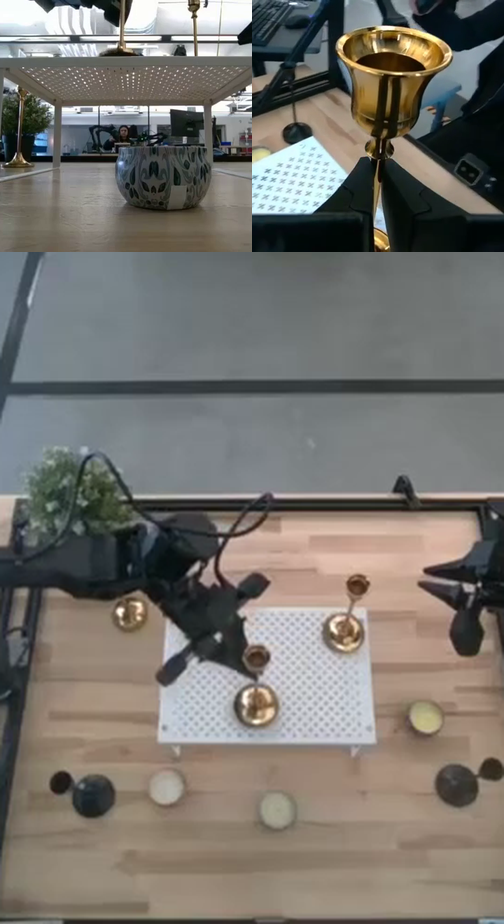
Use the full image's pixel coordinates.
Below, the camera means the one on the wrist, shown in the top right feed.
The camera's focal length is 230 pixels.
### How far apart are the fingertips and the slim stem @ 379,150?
1.4 cm

